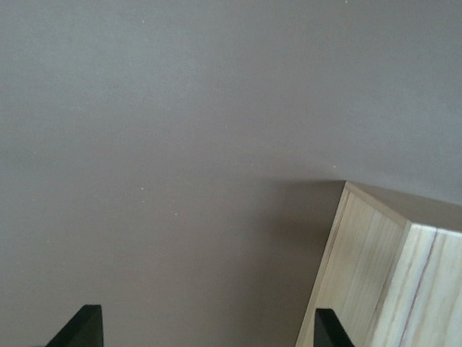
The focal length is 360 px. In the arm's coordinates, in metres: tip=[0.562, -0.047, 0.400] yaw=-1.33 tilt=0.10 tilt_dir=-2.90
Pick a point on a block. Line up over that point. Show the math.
Block: at (421, 276)
Going straight down, the gripper lands at: (224, 183)
Offset right in the image ≈ 0.206 m
Offset up in the image ≈ -0.067 m
Image right, in the arm's axes = (cos(yaw), sin(yaw)) = (cos(-1.33), sin(-1.33)) = (0.238, -0.971)
Image up, in the arm's axes = (-sin(yaw), cos(yaw)) = (0.971, 0.238)
Move = offset right * image right + offset up * image up = 0.206 * (0.238, -0.971) + (-0.067) * (0.971, 0.238) = (-0.016, -0.216) m
Goal = tip + move = (0.562, -0.047) + (-0.016, -0.216) = (0.546, -0.263) m
Length of the move = sqrt((-0.016)^2 + (-0.216)^2) = 0.217 m
Lined up already (within 0.02 m)? 0.217 >= 0.02, so no
